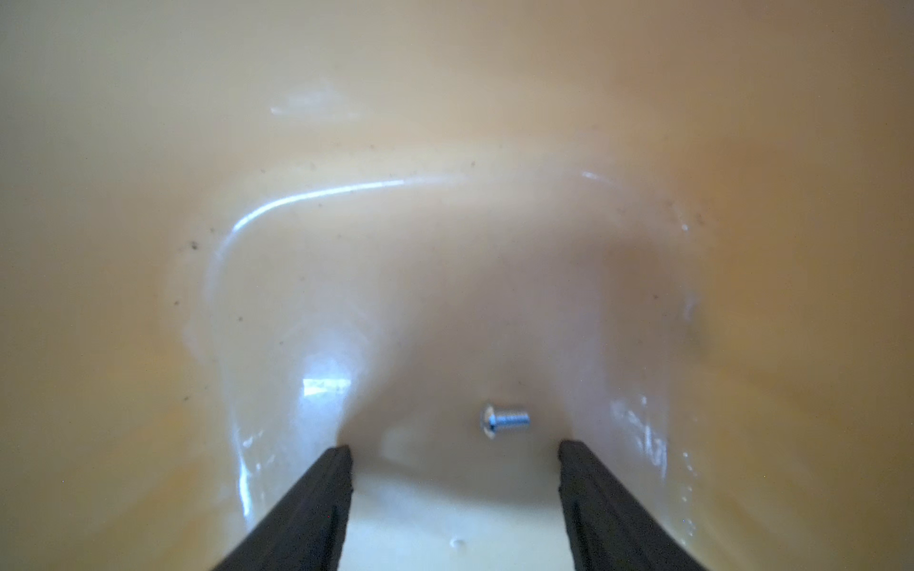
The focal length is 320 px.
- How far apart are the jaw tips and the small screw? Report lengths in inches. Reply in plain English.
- Something like 0.7 in.
